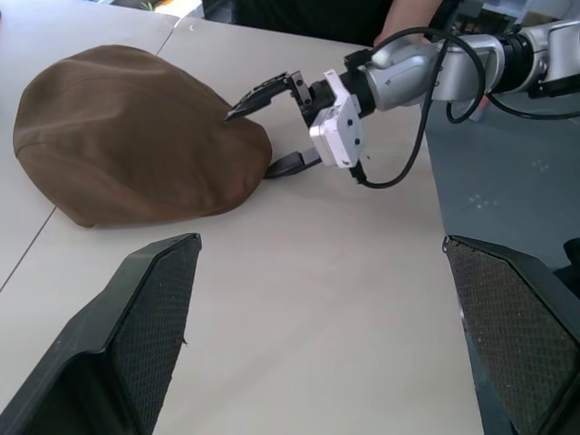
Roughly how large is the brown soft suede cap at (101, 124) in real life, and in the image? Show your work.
Real size ≈ 23.8 cm
Edges: (37, 76), (219, 212)
Apparent size = √((219 − 37)² + (212 − 76)²) = 227 px
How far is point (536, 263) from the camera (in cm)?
7.5
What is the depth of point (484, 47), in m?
0.318
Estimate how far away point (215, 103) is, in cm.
39.3
